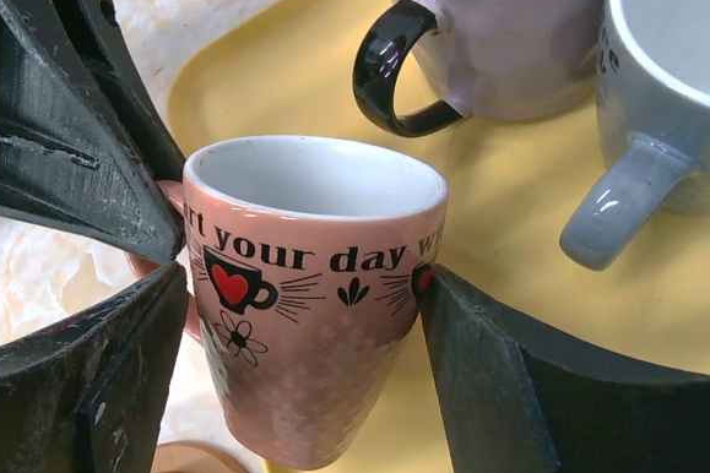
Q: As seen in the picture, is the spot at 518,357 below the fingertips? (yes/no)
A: Yes.
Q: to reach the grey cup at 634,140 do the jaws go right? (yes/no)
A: Yes.
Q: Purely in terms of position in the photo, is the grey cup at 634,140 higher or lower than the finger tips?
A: Higher.
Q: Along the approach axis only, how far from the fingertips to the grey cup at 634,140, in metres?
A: 0.007
